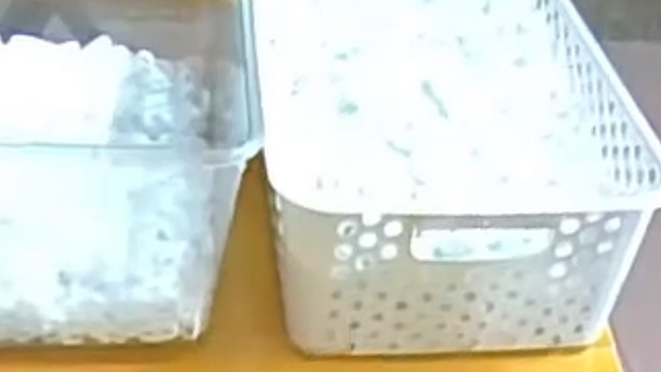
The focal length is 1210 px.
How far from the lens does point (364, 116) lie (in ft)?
2.217

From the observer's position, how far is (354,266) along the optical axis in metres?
0.591

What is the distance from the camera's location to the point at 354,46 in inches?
29.01

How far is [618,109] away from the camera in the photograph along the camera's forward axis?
2.203 feet

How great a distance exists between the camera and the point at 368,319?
61.5cm

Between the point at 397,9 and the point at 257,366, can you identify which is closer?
the point at 257,366

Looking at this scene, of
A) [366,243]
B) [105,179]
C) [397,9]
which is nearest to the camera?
[366,243]

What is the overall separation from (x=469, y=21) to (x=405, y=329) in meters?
0.243

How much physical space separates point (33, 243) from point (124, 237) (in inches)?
1.79

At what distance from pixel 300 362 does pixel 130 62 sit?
26.0 centimetres

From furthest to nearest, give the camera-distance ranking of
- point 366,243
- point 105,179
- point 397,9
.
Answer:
point 397,9, point 105,179, point 366,243

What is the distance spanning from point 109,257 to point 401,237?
0.484 feet

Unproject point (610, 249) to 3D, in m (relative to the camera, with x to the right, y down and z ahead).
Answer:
(0.142, 0.032, 0.609)

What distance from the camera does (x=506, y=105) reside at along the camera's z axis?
69.3 cm

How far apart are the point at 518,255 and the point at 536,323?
0.051 metres

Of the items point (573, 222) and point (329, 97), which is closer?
point (573, 222)

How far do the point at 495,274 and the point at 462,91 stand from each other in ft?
0.437

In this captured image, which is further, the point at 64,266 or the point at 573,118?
the point at 573,118

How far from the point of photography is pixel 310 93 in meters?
0.691

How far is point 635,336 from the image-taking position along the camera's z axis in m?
2.258

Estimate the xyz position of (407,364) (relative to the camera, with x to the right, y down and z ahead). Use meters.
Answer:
(0.041, 0.095, 0.640)

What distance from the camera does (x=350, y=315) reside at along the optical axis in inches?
24.07

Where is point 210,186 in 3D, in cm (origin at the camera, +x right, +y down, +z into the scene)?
(-6.5, 0.0, 65.6)
